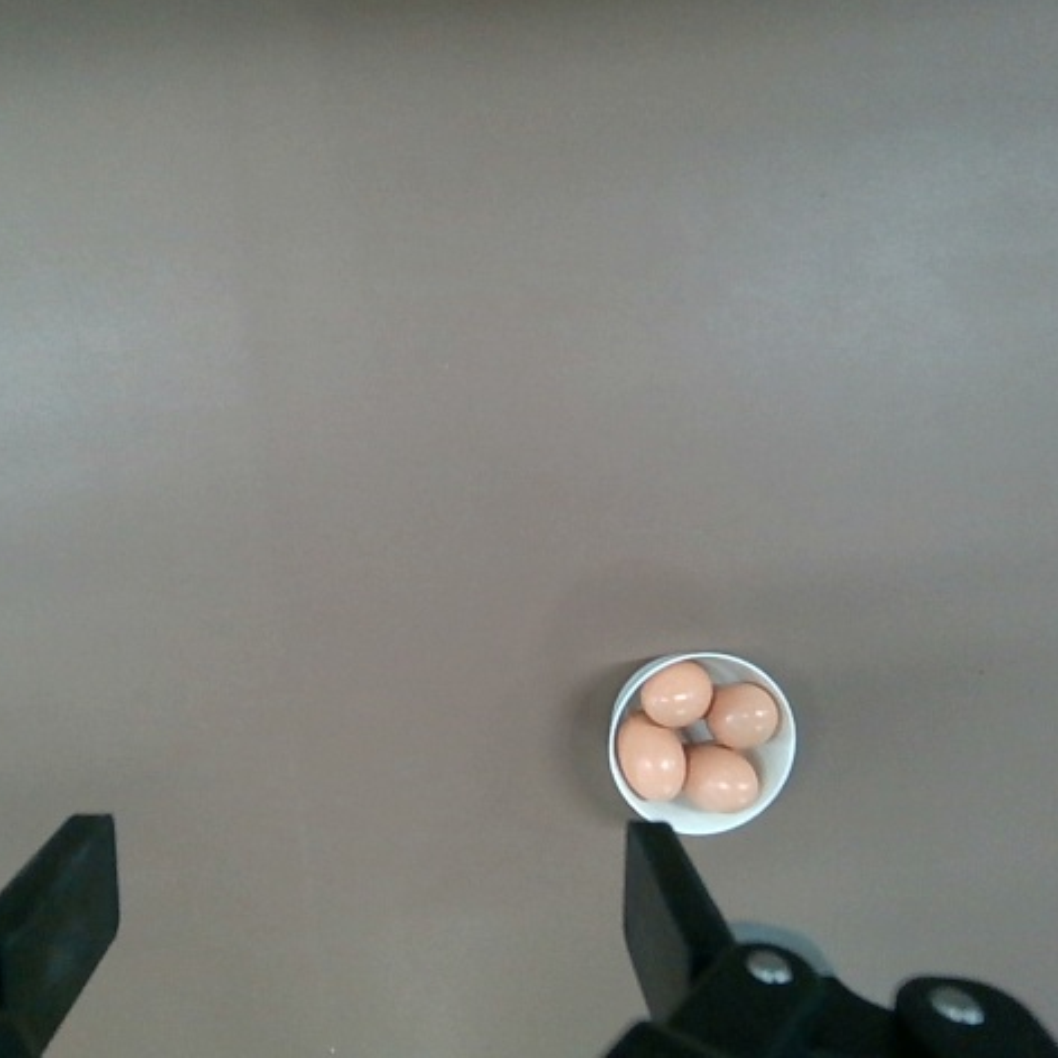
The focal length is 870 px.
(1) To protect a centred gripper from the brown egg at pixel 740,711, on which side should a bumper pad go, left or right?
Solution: right
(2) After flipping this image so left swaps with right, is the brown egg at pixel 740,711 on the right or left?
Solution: left
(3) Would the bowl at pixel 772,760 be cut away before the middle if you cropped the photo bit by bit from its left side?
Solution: no
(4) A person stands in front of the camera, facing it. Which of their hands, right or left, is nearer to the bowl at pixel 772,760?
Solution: left
